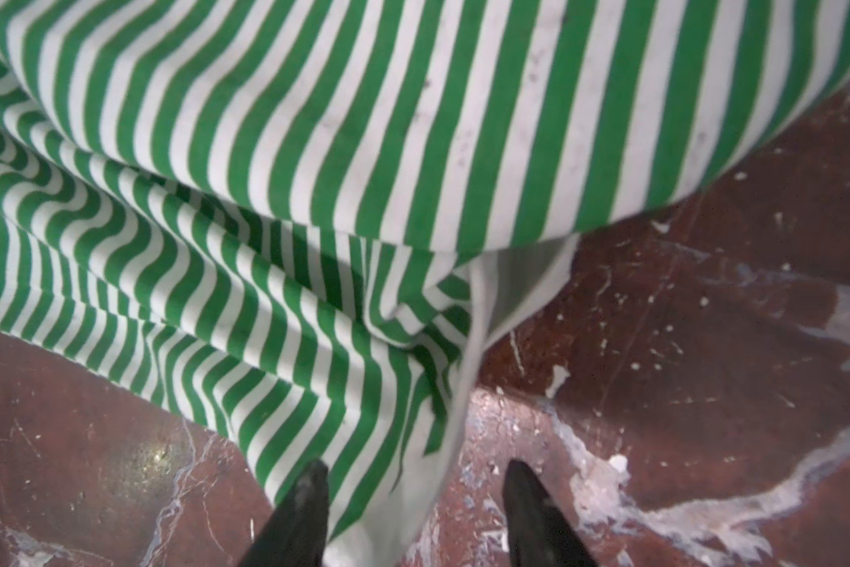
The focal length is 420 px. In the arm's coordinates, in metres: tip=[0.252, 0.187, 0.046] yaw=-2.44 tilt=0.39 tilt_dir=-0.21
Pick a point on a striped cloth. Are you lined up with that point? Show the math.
Striped cloth: at (243, 124)
Where the gripper would land: (436, 391)
Gap right in the image ≈ -0.046 m
Gap up in the image ≈ 0.076 m
Image right, in the arm's axes = (cos(yaw), sin(yaw)) = (cos(-2.44), sin(-2.44)) = (-0.764, -0.645)
Image up, in the arm's axes = (-sin(yaw), cos(yaw)) = (0.645, -0.764)
Move = gap right · image right + gap up · image up = -0.046 · (-0.764, -0.645) + 0.076 · (0.645, -0.764) = (0.084, -0.028) m
Goal = tip + move = (0.252, 0.187) + (0.084, -0.028) = (0.336, 0.159) m
Length of the move = √(0.084² + (-0.028)²) = 0.089 m
Lined up (within 0.02 m)? 0.089 ≥ 0.02, so no
